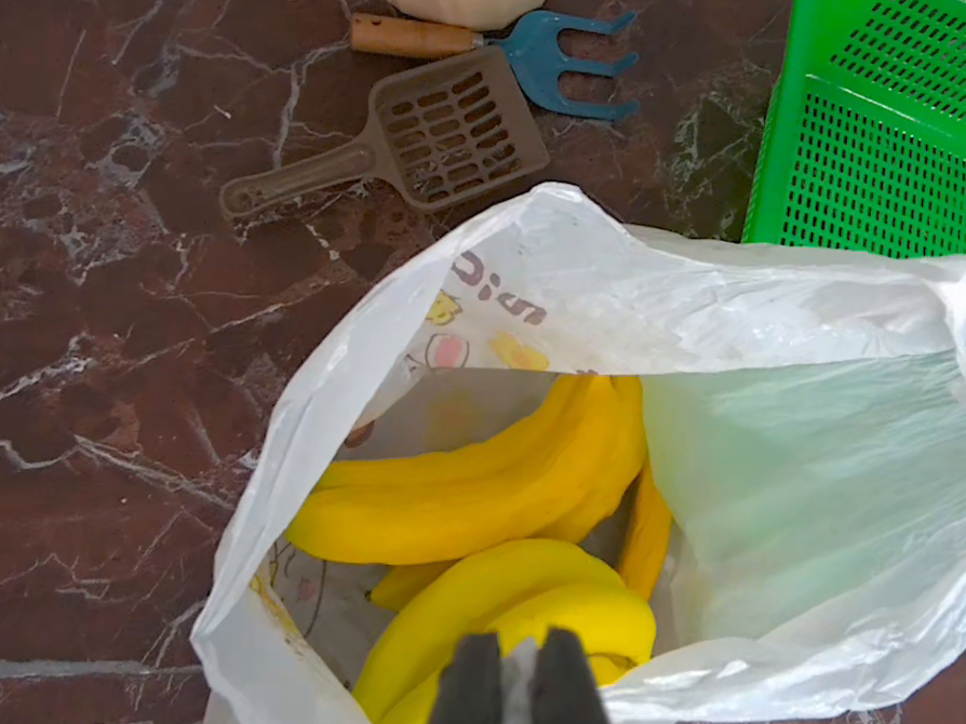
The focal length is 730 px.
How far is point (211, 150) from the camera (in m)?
0.451
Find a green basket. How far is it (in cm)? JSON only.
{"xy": [965, 132], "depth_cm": 55.5}
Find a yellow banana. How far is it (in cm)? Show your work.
Position in the image: (431, 519)
Endpoints: (315, 557), (627, 429)
Size in pixels = √((627 - 315)² + (557 - 429)²) = 337 px
True size ≈ 16.1 cm
Depth = focal length × true size / size in pixels = 730 × 16.1 / 337 = 34.9 cm
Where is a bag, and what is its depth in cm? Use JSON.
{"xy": [885, 429], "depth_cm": 24.0}
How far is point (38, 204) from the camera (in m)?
0.422
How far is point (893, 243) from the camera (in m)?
0.525
